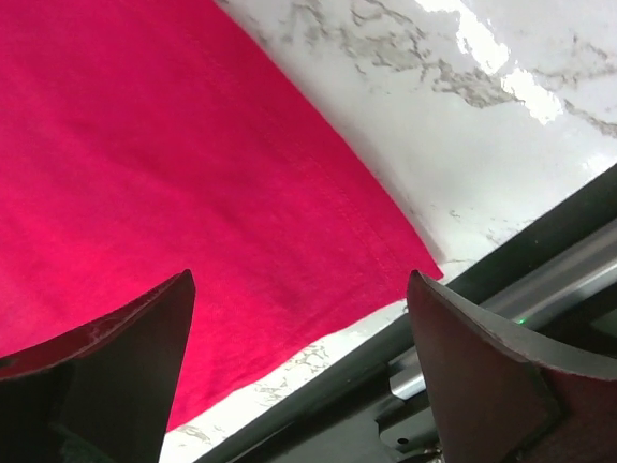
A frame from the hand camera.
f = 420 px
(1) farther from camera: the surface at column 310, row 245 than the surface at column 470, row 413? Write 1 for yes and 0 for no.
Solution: 1
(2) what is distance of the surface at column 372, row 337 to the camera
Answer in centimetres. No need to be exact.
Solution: Approximately 21 cm
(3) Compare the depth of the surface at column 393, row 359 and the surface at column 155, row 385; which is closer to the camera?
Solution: The surface at column 155, row 385
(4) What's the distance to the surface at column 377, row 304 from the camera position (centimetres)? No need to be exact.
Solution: Approximately 19 cm
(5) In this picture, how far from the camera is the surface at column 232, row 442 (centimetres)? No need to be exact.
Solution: Approximately 28 cm
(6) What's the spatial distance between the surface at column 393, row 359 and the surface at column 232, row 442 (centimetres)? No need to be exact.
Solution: Approximately 14 cm
